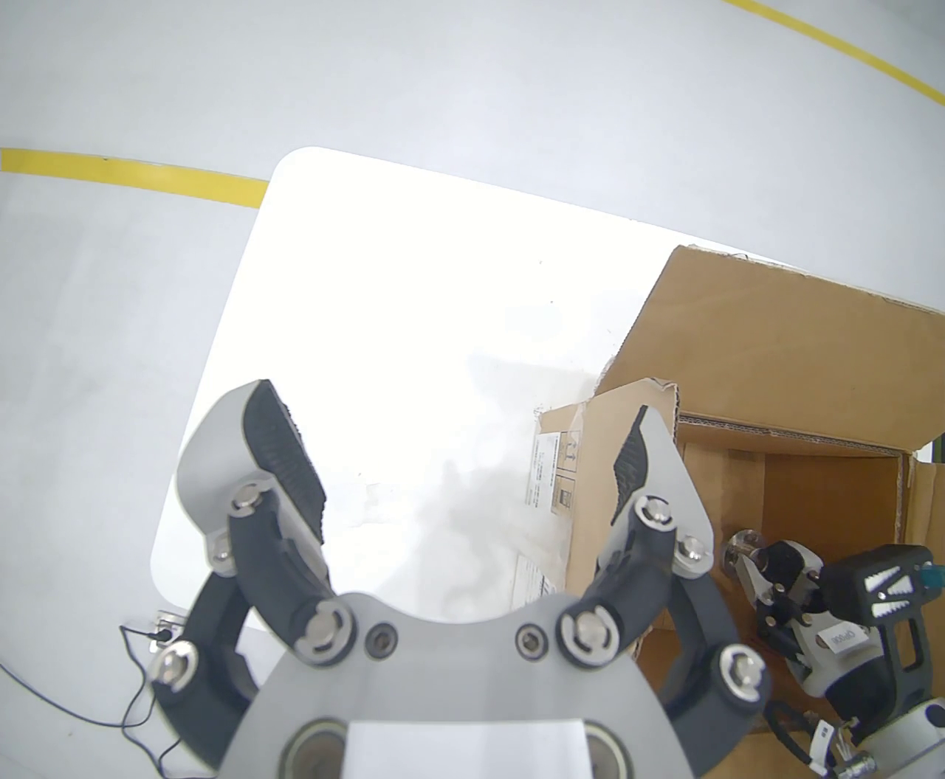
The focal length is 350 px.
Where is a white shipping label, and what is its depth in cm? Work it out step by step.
Location: (540, 493)
Endpoints: (538, 508), (547, 433)
Apparent size = √((547 − 538)² + (508 − 433)²) = 76 px
Real size ≈ 8.1 cm
Depth = focal length × real size ÷ apparent size = 350 × 8.1 ÷ 76 = 37.3 cm
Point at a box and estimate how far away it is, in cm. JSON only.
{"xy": [799, 393], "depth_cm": 23.6}
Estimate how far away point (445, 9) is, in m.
1.21
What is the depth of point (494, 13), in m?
1.21
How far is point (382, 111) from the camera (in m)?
1.14
